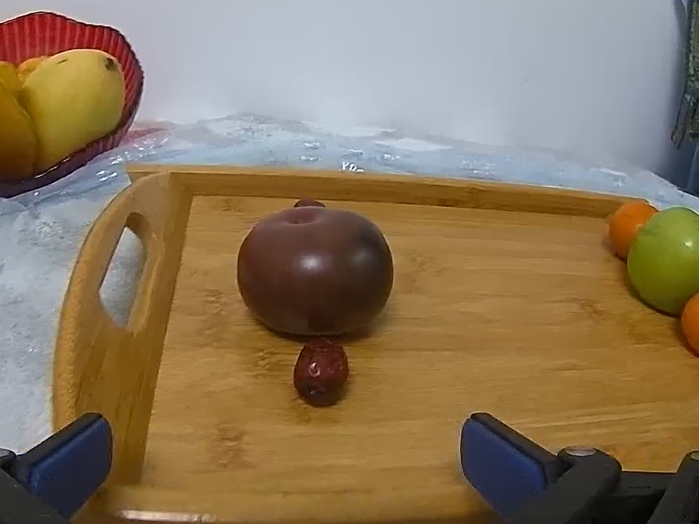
(1) Pulling a blind down over this picture from the top, which disappears first: the yellow mango or the smooth green apple?
Solution: The yellow mango.
(2) To move the smooth green apple onto the spot of the wrinkly red jujube by the shortest path, which way does it go in the image, left or right?
Solution: Left.
(3) Which would a tape measure from the camera show a smaller reading for, the yellow mango or the wrinkly red jujube?
Solution: The wrinkly red jujube.
(4) If the arm slides the wrinkly red jujube to the left in the image, does that move it toward or away from the yellow mango?
Solution: Toward.
(5) Would `dist(the yellow mango) > dist(the wrinkly red jujube)` evaluate to true, with dist measured from the camera?
Solution: Yes.
